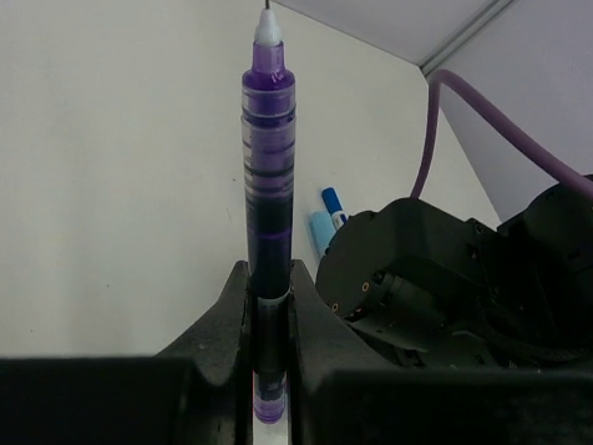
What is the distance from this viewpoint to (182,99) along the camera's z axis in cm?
50.6

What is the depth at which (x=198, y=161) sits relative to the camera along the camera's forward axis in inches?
18.67

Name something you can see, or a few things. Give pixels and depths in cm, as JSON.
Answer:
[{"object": "purple pen", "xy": [268, 176], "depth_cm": 9.3}, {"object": "table", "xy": [57, 157], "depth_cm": 37.9}]

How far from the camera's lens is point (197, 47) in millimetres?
568

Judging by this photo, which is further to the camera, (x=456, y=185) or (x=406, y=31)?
(x=406, y=31)

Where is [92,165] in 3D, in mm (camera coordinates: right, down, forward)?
(-169, -48, 396)

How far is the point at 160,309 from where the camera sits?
1.219ft

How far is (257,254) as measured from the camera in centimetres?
10.7

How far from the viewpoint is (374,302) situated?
220 mm

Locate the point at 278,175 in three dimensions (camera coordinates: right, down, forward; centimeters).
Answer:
(-0.4, -0.9, 9.3)

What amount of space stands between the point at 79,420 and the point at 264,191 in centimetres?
6.7

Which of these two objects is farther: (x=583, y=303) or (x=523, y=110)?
(x=523, y=110)

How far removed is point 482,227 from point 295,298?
172mm

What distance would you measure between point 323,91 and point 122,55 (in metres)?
0.311

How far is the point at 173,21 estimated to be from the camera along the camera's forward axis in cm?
56.6

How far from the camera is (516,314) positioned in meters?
0.225

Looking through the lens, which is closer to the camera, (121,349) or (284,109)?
(284,109)

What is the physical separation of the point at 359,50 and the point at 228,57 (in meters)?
0.340
